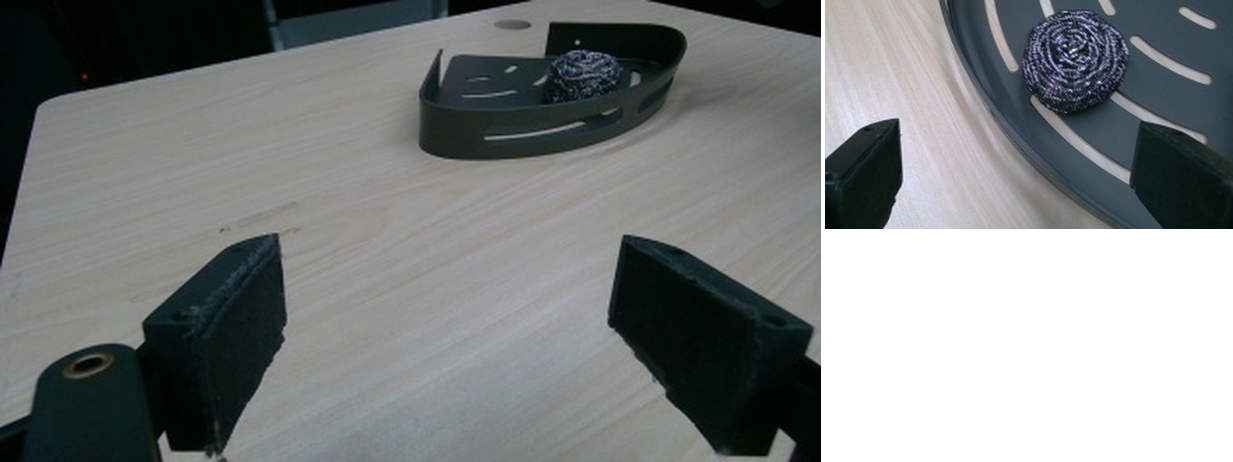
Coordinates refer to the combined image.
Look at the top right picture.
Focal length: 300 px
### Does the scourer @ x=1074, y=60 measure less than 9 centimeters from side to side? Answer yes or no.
yes

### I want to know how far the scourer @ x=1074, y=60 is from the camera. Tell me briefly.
16.4 centimeters, roughly.

